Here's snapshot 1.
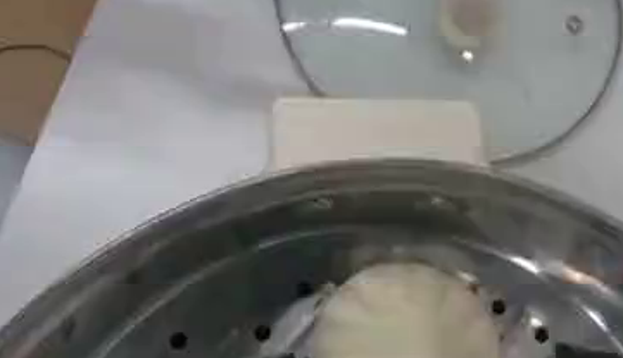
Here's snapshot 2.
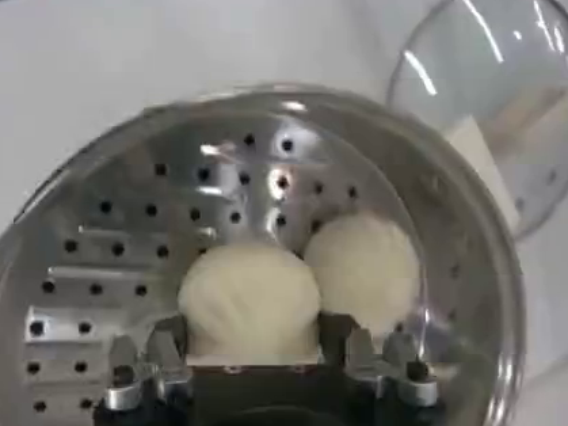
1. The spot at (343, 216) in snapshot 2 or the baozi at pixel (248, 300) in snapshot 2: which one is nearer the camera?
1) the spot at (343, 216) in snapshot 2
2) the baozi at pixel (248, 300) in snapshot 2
2
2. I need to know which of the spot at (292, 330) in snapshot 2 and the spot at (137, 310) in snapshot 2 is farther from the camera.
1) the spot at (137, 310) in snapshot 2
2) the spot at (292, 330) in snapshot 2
1
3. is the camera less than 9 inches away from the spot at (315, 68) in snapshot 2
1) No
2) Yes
1
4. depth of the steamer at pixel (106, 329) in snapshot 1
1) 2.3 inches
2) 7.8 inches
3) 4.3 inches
2
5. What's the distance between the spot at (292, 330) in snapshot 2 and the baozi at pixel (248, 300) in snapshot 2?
0.9 inches
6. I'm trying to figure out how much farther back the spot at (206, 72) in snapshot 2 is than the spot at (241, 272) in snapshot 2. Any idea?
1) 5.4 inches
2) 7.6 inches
2
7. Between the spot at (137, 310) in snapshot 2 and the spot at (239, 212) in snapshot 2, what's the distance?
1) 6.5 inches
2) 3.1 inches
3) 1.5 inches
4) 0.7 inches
2
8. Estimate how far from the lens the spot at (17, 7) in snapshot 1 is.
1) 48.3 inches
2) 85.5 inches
1
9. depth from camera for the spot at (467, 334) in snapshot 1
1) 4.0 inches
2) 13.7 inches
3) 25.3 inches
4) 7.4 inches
4
